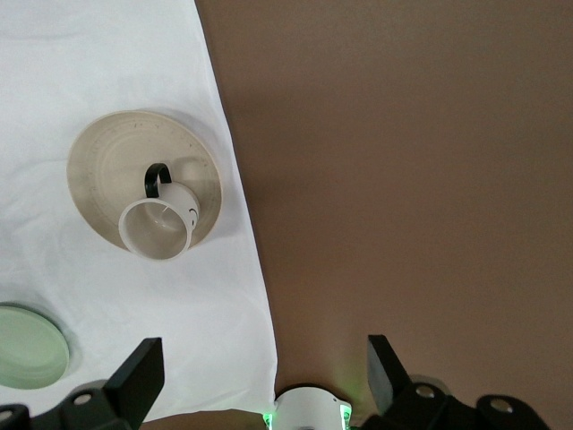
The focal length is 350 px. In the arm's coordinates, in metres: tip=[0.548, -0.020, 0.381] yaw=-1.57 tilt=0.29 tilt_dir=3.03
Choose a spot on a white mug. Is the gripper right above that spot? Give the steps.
White mug: at (158, 224)
Spot straight below the gripper: (286, 155)
Error right in the picture ~ -0.206 m
Error up in the picture ~ -0.107 m
Picture right, in the arm's axes = (cos(yaw), sin(yaw)) = (cos(-1.57), sin(-1.57)) = (0.001, -1.000)
Picture up, in the arm's axes = (-sin(yaw), cos(yaw)) = (1.000, 0.001)
Move = error right * picture right + error up * picture up = -0.206 * (0.001, -1.000) + (-0.107) * (1.000, 0.001) = (-0.107, 0.206) m
Target = tip + move = (0.548, -0.020) + (-0.107, 0.206) = (0.441, 0.186) m
Length of the move = sqrt((-0.107)**2 + 0.206**2) = 0.232 m
Lined up (within 0.02 m)? 0.232 >= 0.02, so no
